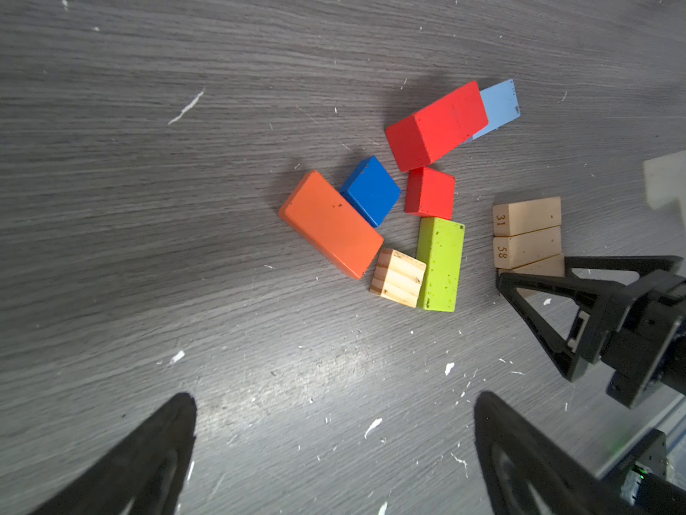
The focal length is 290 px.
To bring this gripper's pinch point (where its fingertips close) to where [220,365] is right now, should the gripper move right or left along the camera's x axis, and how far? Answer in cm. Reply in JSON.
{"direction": "left", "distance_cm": 6.1}

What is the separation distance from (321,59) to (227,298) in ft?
0.462

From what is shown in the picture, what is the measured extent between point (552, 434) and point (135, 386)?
1.229ft

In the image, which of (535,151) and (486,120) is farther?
(535,151)

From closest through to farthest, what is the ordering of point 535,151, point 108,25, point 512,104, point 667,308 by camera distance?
point 108,25
point 667,308
point 512,104
point 535,151

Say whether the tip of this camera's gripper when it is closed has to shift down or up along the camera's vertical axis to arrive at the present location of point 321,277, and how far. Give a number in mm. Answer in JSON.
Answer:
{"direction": "up", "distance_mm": 36}

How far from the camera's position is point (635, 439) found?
1.319ft

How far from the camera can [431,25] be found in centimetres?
20.5

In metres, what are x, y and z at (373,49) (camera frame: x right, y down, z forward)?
(0.019, -0.127, 0.183)

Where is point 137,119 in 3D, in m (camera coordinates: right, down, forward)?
(-0.096, -0.060, 0.127)

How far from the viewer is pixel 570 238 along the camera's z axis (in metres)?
0.307

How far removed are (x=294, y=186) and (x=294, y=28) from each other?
0.275 ft

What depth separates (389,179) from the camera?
179 mm

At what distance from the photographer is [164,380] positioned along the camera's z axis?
141 millimetres

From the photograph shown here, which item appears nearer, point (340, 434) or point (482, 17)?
point (340, 434)

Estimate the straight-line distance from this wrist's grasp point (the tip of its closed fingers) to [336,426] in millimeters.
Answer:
108

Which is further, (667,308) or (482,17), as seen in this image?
(482,17)

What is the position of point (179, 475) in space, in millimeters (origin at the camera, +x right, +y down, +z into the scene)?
(-50, 62, 88)

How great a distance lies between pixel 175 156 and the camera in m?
0.136

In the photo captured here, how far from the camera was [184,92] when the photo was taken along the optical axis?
0.135m

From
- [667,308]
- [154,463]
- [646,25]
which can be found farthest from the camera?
[646,25]

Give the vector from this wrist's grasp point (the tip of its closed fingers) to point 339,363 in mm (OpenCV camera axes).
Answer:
(3, 16, 91)

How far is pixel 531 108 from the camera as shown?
0.871ft

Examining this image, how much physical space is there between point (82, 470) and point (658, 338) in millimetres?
294

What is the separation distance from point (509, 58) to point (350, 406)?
0.294m

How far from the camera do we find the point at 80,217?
0.121 meters

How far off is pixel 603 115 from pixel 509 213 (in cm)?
21.5
